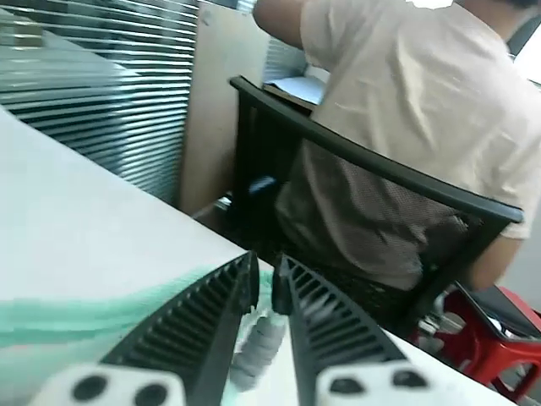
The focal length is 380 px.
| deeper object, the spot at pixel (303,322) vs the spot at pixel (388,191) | the spot at pixel (388,191) |
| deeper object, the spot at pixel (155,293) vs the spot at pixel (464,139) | the spot at pixel (464,139) |
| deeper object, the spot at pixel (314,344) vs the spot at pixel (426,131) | the spot at pixel (426,131) |
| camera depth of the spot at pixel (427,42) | 0.646 m |
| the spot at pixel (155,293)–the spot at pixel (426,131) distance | 0.505 m |
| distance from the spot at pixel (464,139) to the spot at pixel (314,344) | 0.640 m |
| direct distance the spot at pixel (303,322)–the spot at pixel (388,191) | 0.590 m |
